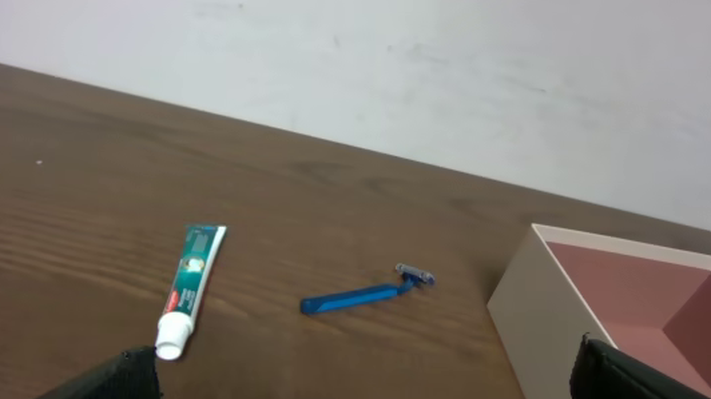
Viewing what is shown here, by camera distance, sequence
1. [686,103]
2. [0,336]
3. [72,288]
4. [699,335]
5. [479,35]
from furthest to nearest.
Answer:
[686,103]
[479,35]
[699,335]
[72,288]
[0,336]

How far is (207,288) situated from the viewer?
0.326 meters

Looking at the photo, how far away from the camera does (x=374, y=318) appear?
1.122 feet

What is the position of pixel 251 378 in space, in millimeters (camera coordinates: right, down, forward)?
(-66, 113, 271)

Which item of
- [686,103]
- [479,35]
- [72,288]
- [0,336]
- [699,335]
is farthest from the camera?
[686,103]

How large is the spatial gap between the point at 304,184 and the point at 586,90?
0.394m

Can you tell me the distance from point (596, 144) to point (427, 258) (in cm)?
35.6

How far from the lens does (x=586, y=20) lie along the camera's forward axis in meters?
0.530

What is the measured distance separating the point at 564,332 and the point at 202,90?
51.7 cm

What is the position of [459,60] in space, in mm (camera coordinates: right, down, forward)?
(132, -177, 558)

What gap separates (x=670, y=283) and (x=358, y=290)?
277 millimetres

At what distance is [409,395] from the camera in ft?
0.944

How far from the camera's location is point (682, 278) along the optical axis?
1.229 ft

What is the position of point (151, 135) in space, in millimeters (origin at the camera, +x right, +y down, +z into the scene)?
(-236, -74, 504)

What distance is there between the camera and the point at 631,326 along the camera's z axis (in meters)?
0.407

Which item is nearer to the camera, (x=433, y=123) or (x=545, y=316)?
(x=545, y=316)

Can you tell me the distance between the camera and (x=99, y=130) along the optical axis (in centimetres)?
48.7

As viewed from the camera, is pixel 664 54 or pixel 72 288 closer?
pixel 72 288

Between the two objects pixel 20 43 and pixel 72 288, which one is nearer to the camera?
pixel 72 288

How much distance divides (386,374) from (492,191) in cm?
37.6

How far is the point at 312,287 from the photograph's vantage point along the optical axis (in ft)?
1.164

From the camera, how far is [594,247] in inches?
13.84

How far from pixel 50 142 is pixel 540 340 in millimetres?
488
